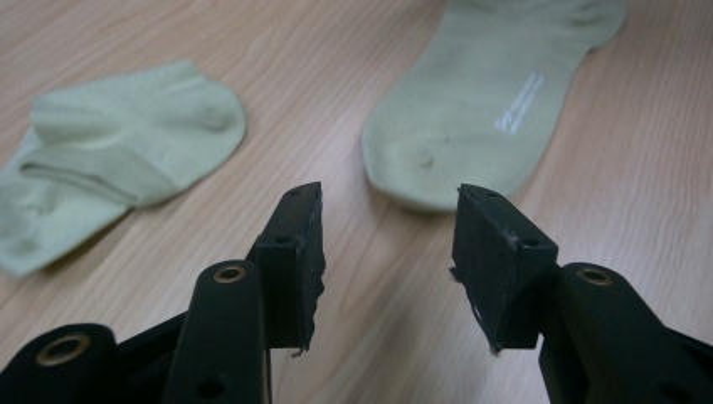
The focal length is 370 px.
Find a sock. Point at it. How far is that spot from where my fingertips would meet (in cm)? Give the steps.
Where the fingertips would meet: pixel (387, 226), depth ≈ 11.4 cm
Sock: pixel (459, 130), depth ≈ 17.3 cm
Forward = object depth − fingertip depth = 17.3 − 11.4 = 5.9 cm
Right of the fingertips ≈ 3.9 cm
Down from the fingertips ≈ -4.1 cm
Distance = √(forward² + right² + down²) = √(5.9² + 3.9² + (-4.1)²) = 8.2 cm
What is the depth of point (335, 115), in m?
0.18
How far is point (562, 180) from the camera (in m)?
0.16
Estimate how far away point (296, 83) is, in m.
0.20
